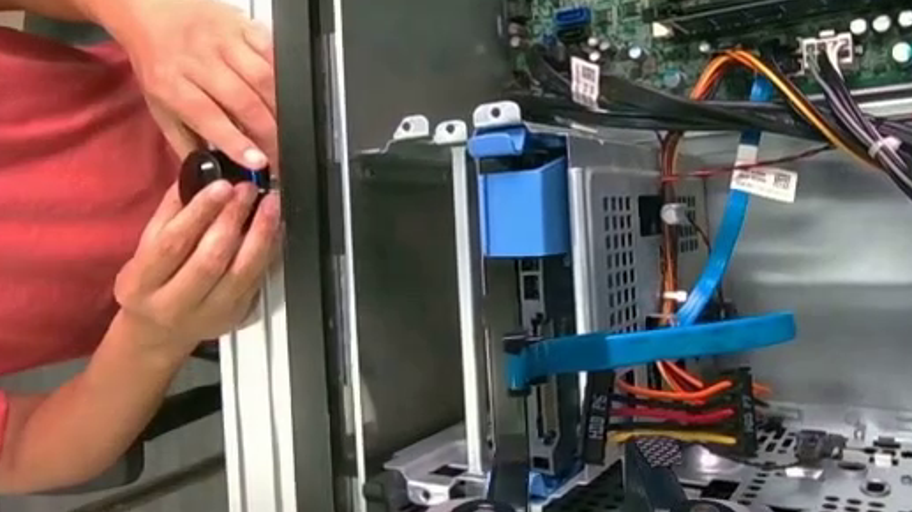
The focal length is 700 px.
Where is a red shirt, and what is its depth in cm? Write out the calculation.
Location: (74, 163)
Edges: (75, 48), (75, 357)
Apparent size = 357 - 48 = 309 px
Actual size: about 31.5 cm
Distance = focal length * actual size / apparent size = 700 * 31.5 / 309 = 71.4 cm
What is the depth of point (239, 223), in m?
0.463
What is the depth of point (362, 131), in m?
0.250
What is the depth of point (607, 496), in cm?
23.7
